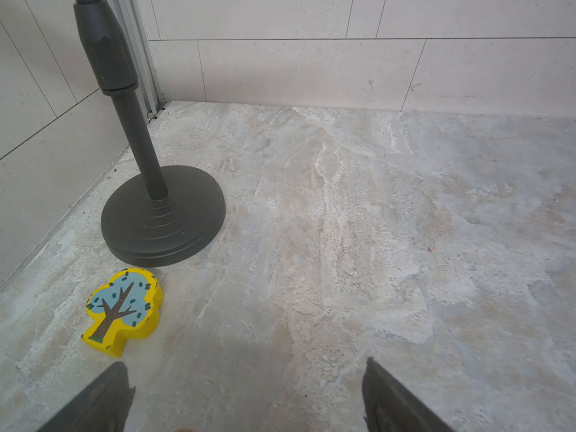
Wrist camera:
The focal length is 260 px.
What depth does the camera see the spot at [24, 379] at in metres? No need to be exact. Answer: Approximately 0.14m.
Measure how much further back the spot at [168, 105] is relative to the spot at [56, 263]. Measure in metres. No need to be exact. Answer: 0.20m, approximately.
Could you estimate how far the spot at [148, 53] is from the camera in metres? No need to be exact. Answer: Around 0.37m.
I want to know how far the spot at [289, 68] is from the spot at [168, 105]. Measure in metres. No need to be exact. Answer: Around 0.20m, point to point.
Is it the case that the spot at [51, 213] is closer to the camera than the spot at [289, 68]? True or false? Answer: true
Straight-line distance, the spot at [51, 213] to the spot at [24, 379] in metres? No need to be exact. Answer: Roughly 0.18m.
